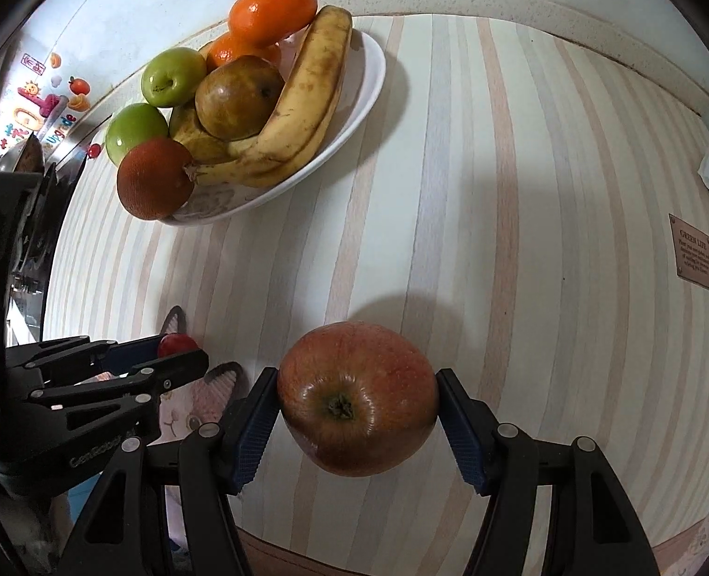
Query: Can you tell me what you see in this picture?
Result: A black gripper has a large reddish apple between its jaws over a striped tabletop, with a white bowl of bananas, orange fruit, green fruit and brownish fruit at the upper left.
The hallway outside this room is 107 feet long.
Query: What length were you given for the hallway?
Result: 107 feet
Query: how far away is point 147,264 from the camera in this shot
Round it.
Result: 20 cm.
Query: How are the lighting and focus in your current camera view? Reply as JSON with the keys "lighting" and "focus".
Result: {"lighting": "adequate, with soft shadows and some glare", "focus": "mostly sharp"}
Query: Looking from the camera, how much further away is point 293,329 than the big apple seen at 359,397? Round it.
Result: 8 cm.
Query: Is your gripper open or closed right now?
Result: It is partly open, with its two jaws on either side of a large reddish apple.
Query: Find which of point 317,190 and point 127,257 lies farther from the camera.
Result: Point 127,257.
